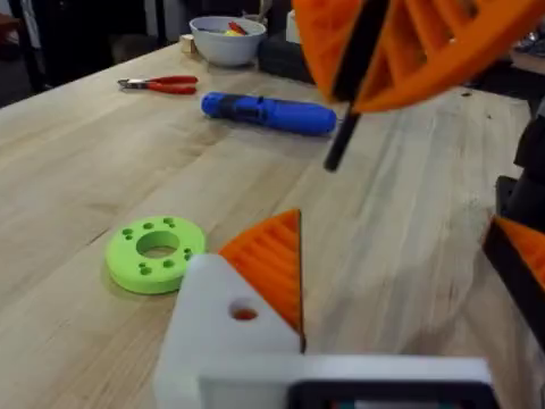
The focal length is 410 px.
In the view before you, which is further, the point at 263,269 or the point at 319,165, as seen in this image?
the point at 319,165

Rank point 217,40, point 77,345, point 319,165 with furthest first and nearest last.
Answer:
point 217,40 → point 319,165 → point 77,345

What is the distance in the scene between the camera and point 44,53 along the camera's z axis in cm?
252.0

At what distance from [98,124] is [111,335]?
1.243 feet

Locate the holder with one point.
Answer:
(124,264)

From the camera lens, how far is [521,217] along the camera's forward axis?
1.465 feet

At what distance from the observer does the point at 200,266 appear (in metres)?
0.15

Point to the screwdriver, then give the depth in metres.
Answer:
(269, 111), 0.613 metres

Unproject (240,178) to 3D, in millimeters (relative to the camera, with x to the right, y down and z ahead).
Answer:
(-40, -32, 517)

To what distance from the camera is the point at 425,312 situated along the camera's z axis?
14.22 inches

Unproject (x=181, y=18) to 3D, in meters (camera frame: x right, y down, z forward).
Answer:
(-0.545, -1.113, 2.530)

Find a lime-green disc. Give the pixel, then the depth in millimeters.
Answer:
(158, 252), 398 millimeters

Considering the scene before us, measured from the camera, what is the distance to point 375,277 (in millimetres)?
393

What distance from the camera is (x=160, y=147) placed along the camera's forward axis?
0.57m

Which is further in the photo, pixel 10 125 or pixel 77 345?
pixel 10 125

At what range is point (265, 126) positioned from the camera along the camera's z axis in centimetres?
64.3

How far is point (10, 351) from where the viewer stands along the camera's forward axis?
1.016 ft

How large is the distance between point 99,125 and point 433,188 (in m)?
0.47

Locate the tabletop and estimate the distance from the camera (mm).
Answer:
[39, 170], 501 mm

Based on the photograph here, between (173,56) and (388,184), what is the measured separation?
0.58m

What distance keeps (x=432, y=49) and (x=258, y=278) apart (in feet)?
0.32
